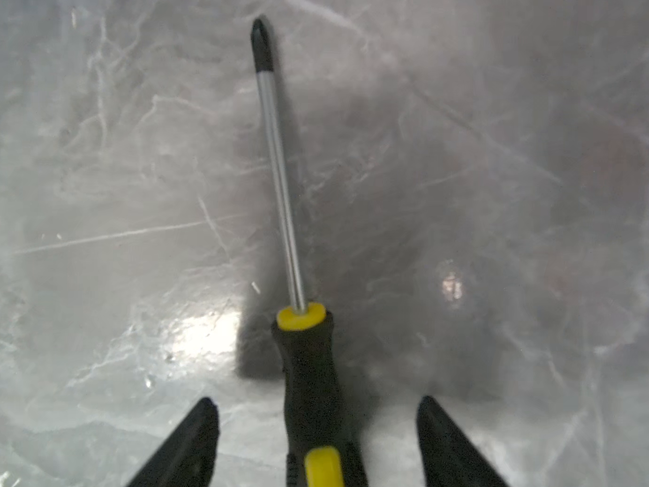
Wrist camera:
[request] For this image, is point (536, 265) less than 15 centimetres away from the camera?
[reply] Yes
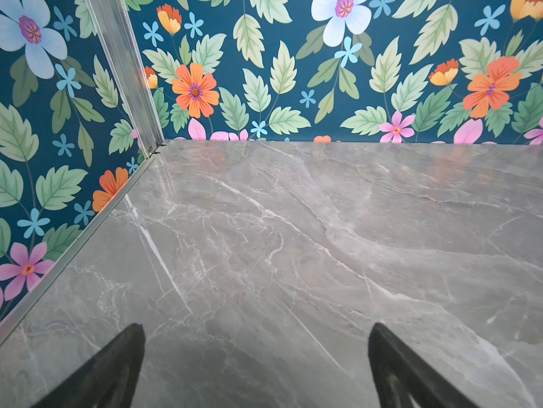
[request] For this image, is point (212, 312) less than 46 centimetres away from the camera?
[reply] Yes
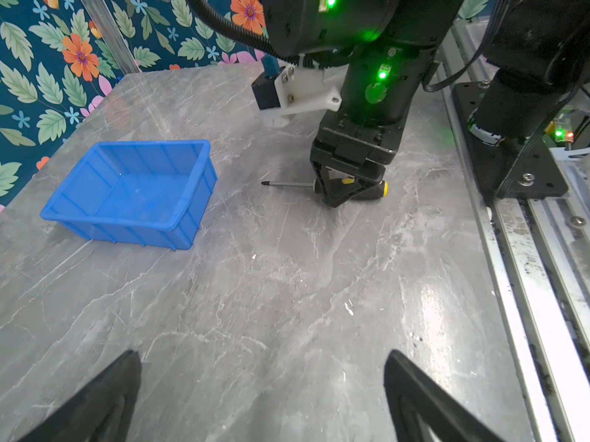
[request] For this image, is point (333, 124) less than 46 centimetres away from the camera?
[reply] Yes
